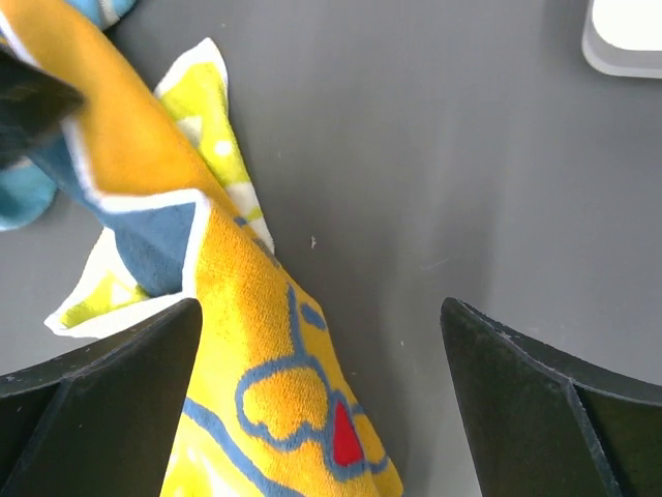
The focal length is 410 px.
How far away from the fingertips is the towel located at <274, 424> in centimetres? 6.1 cm.
